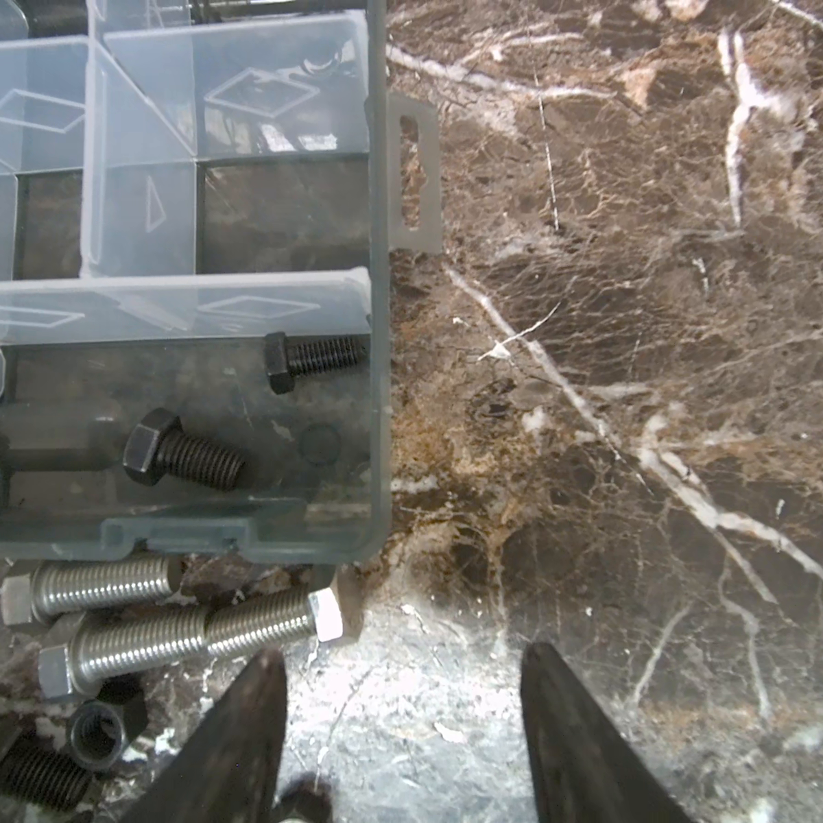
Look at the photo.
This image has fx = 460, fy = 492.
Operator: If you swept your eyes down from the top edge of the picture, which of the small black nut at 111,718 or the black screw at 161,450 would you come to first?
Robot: The black screw.
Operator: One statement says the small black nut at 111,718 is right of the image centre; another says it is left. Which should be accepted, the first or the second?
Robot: The second.
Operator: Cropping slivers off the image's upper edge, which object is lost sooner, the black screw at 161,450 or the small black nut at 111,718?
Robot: The black screw.
